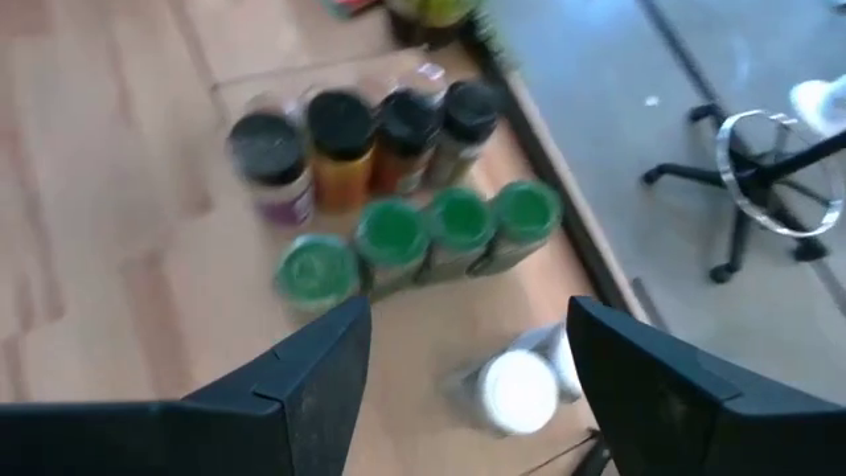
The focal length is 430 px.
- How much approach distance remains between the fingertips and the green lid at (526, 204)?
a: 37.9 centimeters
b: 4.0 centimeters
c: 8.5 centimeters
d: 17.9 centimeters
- d
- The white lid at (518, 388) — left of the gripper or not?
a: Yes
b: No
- b
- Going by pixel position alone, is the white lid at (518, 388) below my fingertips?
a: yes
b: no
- a
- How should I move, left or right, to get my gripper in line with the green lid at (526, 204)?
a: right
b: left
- a
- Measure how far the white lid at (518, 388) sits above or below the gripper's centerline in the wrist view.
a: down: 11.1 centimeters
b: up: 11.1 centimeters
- a
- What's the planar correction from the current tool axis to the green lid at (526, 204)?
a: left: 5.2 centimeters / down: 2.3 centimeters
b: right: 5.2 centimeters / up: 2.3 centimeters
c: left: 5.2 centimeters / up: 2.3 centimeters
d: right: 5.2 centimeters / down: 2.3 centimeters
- d
